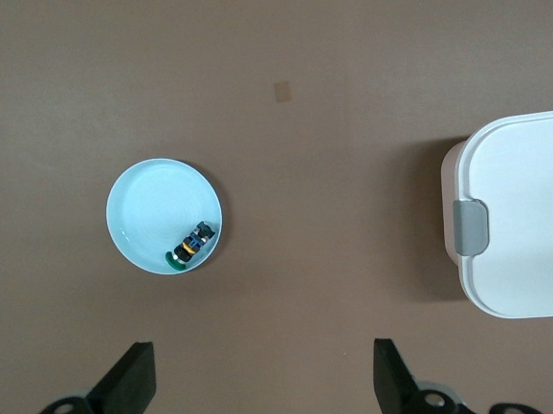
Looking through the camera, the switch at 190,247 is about 0.568 metres away.
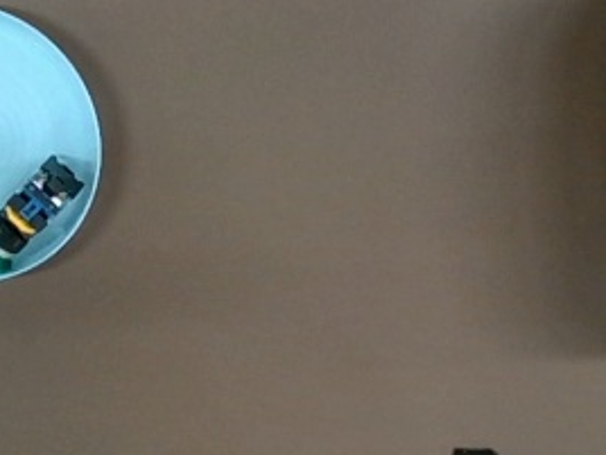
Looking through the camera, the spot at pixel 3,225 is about 0.552 metres away.
